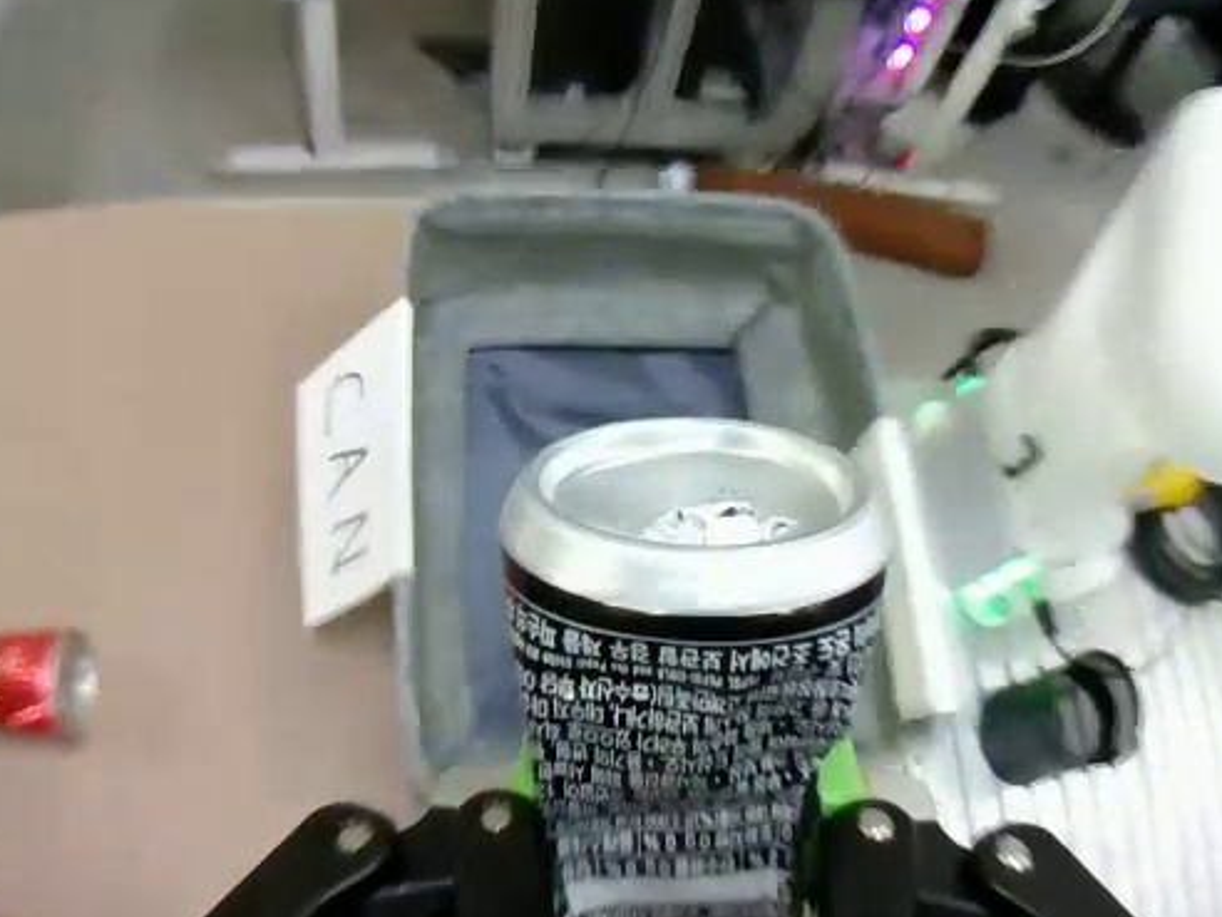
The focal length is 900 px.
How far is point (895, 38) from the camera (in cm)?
146.4
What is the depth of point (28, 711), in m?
0.341
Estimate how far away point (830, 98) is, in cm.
159.1
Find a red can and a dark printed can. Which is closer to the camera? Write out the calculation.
Red can: pixel (31, 684), depth: about 34.3 cm
Dark printed can: pixel (694, 560), depth: about 10.0 cm
Depths: 10.0 < 34.3
Closer to the camera: dark printed can
